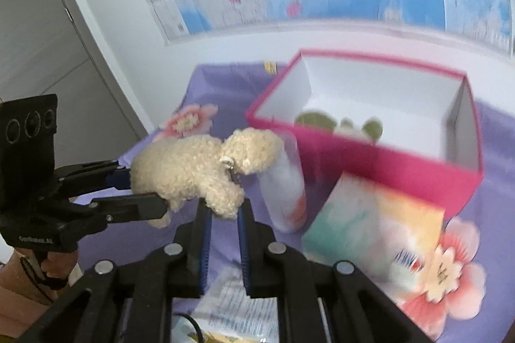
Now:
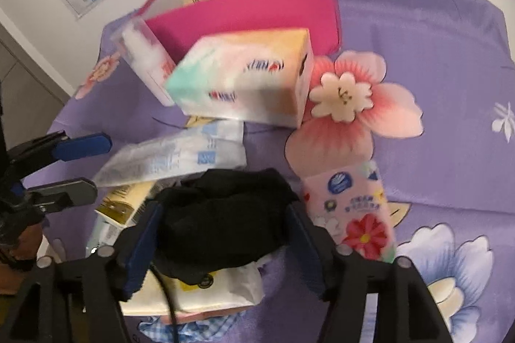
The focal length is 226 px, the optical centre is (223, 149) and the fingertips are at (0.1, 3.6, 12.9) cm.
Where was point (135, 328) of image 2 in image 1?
out of view
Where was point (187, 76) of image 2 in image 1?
[333, 239]
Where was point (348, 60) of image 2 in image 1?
[455, 232]
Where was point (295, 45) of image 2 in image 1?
[435, 237]
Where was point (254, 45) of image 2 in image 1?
[402, 226]
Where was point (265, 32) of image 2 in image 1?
[409, 205]
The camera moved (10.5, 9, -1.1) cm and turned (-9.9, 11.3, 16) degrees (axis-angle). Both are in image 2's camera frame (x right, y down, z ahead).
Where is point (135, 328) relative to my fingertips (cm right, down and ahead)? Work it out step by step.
In image 1: out of view, so can't triangulate
Depth by eye ≈ 14.1 cm
Right of the camera ≈ -7.8 cm
Down from the camera ≈ 15.9 cm
Offset = (right, down, depth) - fingertips = (-7.8, 15.9, 14.1) - (0.1, 3.6, 12.9) = (-7.9, 12.3, 1.2) cm
Between the fingers? no
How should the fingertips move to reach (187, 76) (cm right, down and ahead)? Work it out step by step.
In image 1: (333, 239)
Lens distortion: too large to triangulate
Depth by eye ≈ 19.9 cm
Right of the camera ≈ -3.3 cm
Down from the camera ≈ -6.7 cm
Offset = (right, down, depth) - fingertips = (-3.3, -6.7, 19.9) - (0.1, 3.6, 12.9) = (-3.4, -10.3, 7.0) cm
Between the fingers? no
